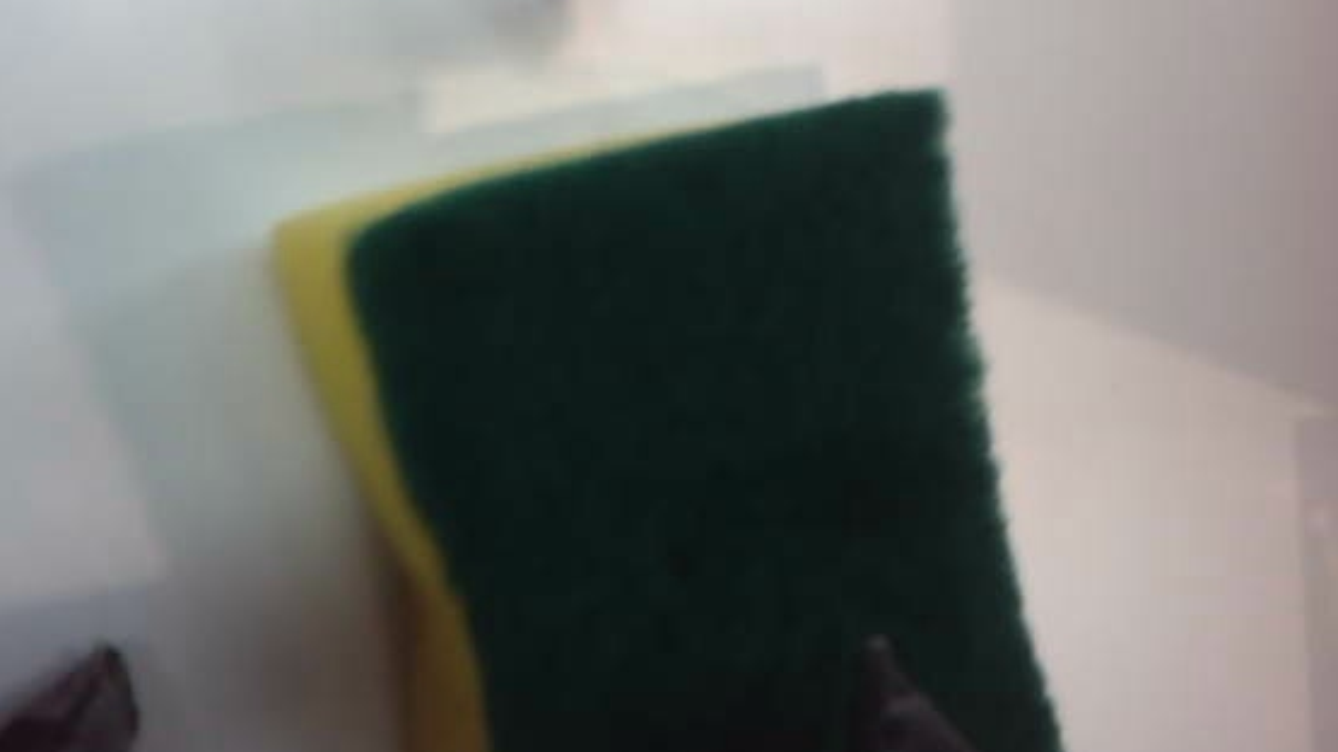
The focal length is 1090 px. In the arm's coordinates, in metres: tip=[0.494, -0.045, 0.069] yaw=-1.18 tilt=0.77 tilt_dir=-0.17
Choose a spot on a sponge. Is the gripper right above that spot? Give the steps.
Sponge: pixel (649, 391)
Where the gripper would land: (479, 686)
Offset right in the image ≈ 0.014 m
Offset up in the image ≈ 0.026 m
Image right, in the arm's axes = (cos(yaw), sin(yaw)) = (cos(-1.18), sin(-1.18)) = (0.381, -0.925)
Image up, in the arm's axes = (-sin(yaw), cos(yaw)) = (0.925, 0.381)
Move = offset right × image right + offset up × image up = 0.014 × (0.381, -0.925) + 0.026 × (0.925, 0.381) = (0.029, -0.003) m
New position = tip + move = (0.494, -0.045) + (0.029, -0.003) = (0.523, -0.048) m
Length of the move = √(0.029² + (-0.003)²) = 0.029 m
Lined up (within 0.02 m)? 0.029 ≥ 0.02, so no
